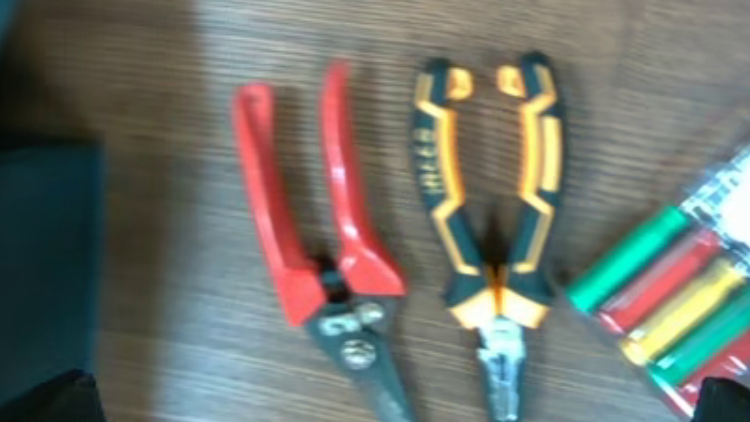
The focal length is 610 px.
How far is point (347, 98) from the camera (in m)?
0.24
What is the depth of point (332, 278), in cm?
24.2
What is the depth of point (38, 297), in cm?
22.6
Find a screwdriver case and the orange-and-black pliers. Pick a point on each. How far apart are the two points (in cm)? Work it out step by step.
Screwdriver case: pixel (735, 271), depth ≈ 22.9 cm
Orange-and-black pliers: pixel (340, 295), depth ≈ 24.7 cm
Offset across the image ≈ 15.2 cm
Depth offset = 24.7 − 22.9 = 1.8 cm
Total distance = √(offset across the image² + depth offset²) = √(15.2² + 1.8²) = 15.3 cm
